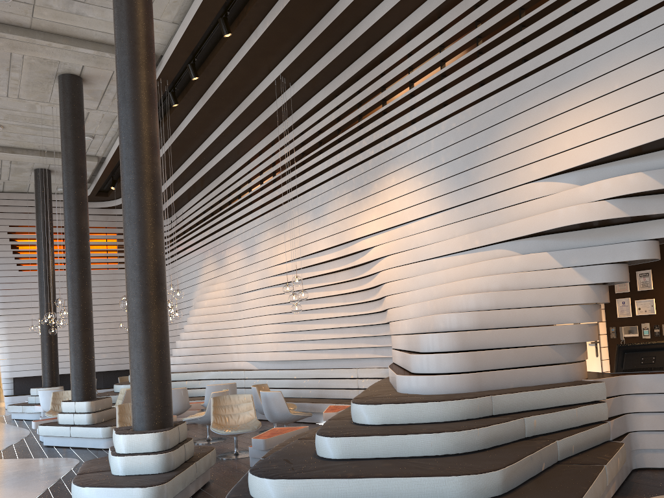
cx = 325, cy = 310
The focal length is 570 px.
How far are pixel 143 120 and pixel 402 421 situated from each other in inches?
144

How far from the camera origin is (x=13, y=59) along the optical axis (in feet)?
28.7

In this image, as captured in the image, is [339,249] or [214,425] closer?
[214,425]

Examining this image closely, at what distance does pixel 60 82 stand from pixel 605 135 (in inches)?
327

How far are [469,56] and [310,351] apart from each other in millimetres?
5717

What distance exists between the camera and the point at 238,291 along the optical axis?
1229 cm

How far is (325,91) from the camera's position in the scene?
29.5 ft

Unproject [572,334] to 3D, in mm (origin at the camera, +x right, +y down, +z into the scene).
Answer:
(2295, 218, 5315)

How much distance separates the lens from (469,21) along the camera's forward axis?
6.42 metres

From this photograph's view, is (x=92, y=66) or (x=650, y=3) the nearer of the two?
(x=650, y=3)

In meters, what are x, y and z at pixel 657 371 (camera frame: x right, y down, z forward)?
(3.49, 0.63, 6.00)

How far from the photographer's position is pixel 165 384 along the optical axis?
17.6 ft

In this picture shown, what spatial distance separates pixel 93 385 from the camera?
9.18m

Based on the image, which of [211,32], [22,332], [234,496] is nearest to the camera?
[234,496]

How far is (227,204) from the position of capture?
13.2 meters

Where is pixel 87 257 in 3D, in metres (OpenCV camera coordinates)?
(-3.85, -0.86, 9.25)

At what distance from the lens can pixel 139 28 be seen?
5.45 m

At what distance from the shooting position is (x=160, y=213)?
18.0 feet

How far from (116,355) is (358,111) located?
11782 mm

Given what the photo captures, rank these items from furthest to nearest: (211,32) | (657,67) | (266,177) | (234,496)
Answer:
(266,177), (211,32), (657,67), (234,496)

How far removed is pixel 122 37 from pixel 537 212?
435cm

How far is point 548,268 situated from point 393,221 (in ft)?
8.31

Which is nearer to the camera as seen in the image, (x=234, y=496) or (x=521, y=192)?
(x=234, y=496)
